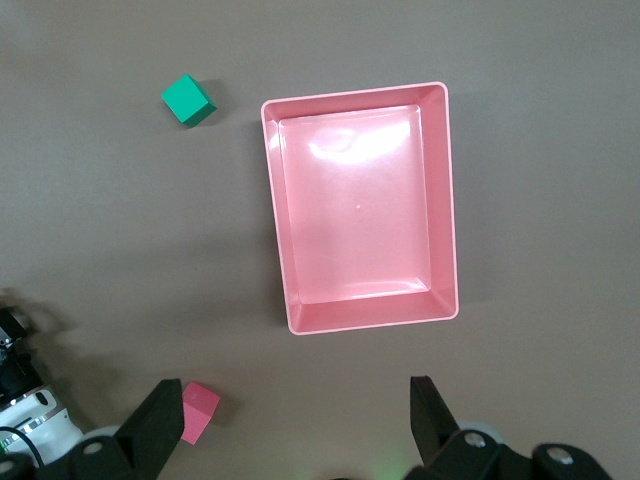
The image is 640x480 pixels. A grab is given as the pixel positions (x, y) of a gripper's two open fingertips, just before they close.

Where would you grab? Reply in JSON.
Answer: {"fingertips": [[173, 117], [210, 87]]}

